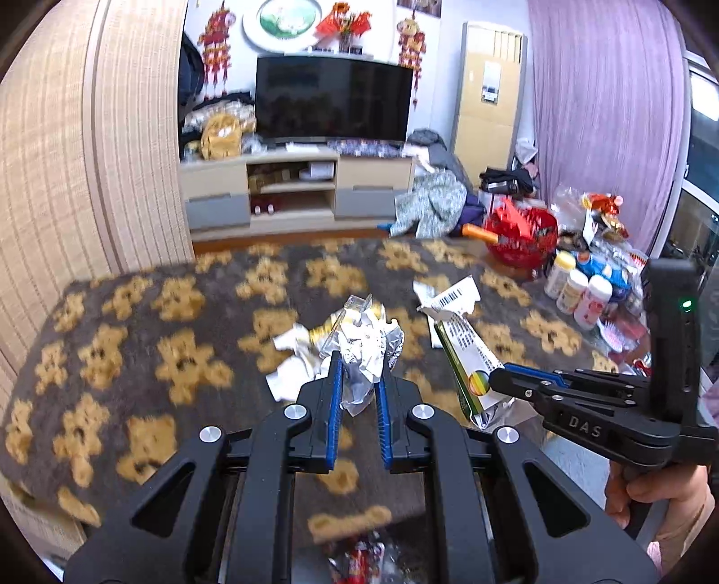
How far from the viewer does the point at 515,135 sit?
1.557m

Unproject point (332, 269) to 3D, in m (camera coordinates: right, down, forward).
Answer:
(-0.052, -0.037, 0.528)

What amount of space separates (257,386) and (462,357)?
234mm

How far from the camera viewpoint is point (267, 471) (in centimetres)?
5.3

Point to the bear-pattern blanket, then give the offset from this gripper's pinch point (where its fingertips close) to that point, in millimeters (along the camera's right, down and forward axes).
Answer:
(135, 342), offset (-349, 48, 189)

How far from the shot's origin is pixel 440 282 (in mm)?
522

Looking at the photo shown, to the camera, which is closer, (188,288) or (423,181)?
(188,288)

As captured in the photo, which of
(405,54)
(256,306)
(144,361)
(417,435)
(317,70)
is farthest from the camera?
(405,54)

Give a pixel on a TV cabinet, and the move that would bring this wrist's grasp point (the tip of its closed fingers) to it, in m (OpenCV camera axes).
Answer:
(297,193), offset (-0.394, -0.633, 1.506)

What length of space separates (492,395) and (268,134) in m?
1.868

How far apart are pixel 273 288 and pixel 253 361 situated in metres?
0.164

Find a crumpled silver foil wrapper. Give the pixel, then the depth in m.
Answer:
(364, 355), 0.105 m

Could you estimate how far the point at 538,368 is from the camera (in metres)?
0.350

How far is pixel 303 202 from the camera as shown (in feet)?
5.503

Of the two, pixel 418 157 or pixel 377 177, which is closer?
pixel 377 177

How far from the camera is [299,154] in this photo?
4.574ft

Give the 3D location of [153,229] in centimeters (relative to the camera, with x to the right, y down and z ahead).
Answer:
(-71.3, -20.4, 74.1)

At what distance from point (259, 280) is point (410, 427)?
0.458 m

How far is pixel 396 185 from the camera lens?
5.316 ft

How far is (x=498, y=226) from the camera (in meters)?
0.619
